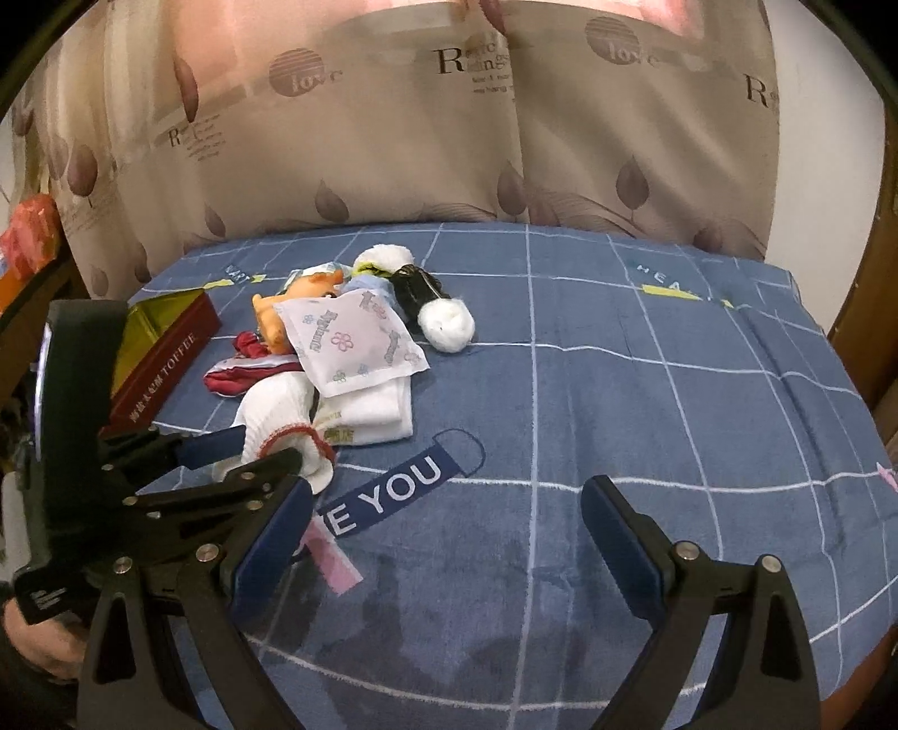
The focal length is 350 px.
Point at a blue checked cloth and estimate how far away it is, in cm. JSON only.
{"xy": [617, 392], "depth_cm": 23.7}
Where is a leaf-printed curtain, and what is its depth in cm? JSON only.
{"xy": [393, 140], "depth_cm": 40.1}
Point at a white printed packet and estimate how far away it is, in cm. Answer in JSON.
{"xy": [348, 343], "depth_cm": 21.3}
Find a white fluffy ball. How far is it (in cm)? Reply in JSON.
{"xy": [445, 323], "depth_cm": 26.7}
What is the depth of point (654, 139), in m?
0.328
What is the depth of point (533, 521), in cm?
17.3
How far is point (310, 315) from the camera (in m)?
0.212
